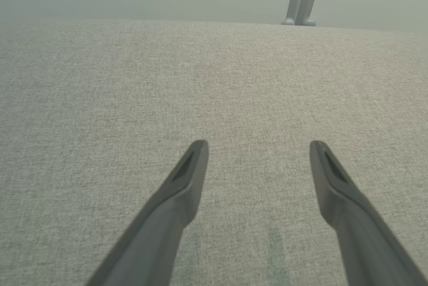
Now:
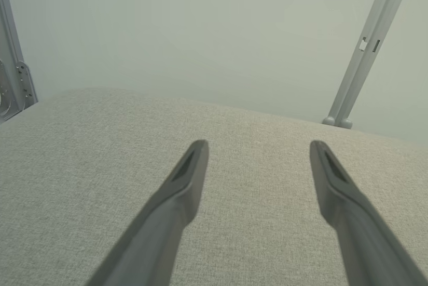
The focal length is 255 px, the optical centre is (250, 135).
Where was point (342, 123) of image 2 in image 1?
[304, 23]
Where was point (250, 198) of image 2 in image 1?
[178, 161]
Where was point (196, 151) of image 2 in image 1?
on the gripper
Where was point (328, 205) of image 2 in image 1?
on the gripper
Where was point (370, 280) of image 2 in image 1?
on the gripper
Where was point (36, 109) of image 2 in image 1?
out of view
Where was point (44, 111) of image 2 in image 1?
out of view
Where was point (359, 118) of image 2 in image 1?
[323, 15]
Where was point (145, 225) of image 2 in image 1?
on the gripper
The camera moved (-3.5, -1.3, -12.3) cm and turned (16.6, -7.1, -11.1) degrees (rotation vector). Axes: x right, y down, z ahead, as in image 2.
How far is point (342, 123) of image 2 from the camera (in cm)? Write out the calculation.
Match in image 1: (304, 23)
Lens distortion: small
Corrected for the turn = (304, 23) rotated by (-16.6, 7.1, 11.1) degrees = (346, 115)
Shift in y = 115 − 123 = -8 px, too small to triangulate
Depth ≈ 80.6 cm
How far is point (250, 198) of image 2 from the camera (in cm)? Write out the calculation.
Match in image 1: (178, 161)
Lens distortion: small
Corrected for the turn = (178, 161) rotated by (-16.6, 7.1, 11.1) degrees = (196, 225)
Shift in x = 196 − 250 = -54 px
Pixels from centre = 196 − 250 = -54 px
Depth = (focal length × move right − pixels from centre × move ahead) ÷ shift = (255 × (-3.5) − (-54) × (-12.3)) ÷ (-54) = (-892.5 − 664.2) ÷ (-54) = -1556.7 ÷ (-54) = 28.8 cm
